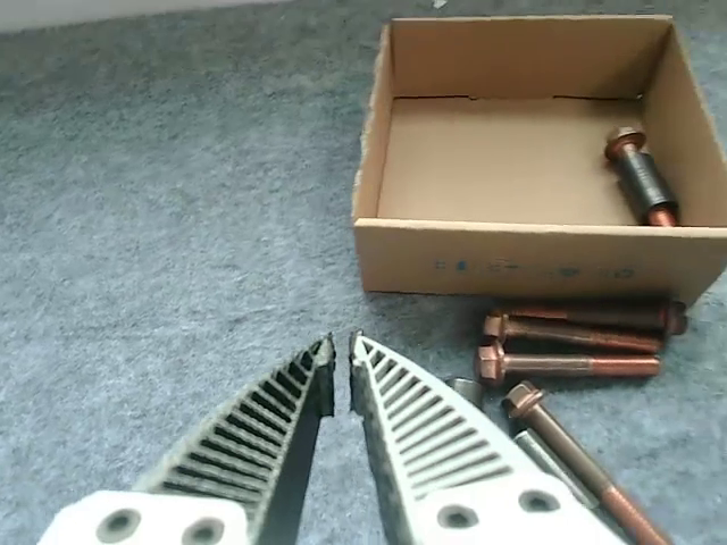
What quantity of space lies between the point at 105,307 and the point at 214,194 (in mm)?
86

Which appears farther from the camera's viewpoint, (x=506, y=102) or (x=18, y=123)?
(x=18, y=123)

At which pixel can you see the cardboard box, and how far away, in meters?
(534, 256), 0.211 meters

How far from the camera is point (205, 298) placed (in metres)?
0.26

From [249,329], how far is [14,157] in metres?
0.22

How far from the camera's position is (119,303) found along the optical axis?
26.3 cm

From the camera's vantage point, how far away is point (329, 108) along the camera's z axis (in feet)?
1.10

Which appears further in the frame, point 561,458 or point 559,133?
point 559,133

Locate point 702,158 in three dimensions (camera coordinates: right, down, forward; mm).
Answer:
(152, -52, 231)

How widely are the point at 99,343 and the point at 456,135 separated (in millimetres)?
225

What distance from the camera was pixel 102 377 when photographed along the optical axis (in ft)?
0.79

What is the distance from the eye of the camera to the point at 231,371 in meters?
0.24

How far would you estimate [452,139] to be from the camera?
30.5 centimetres

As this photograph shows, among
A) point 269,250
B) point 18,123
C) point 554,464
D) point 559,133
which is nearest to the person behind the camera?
point 554,464

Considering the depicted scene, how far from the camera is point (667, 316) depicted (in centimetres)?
21.4

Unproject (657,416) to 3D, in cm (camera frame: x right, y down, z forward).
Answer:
(11.7, 5.7, 20.6)

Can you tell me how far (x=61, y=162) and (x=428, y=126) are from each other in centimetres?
23.5

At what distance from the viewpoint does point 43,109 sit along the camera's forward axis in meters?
0.36
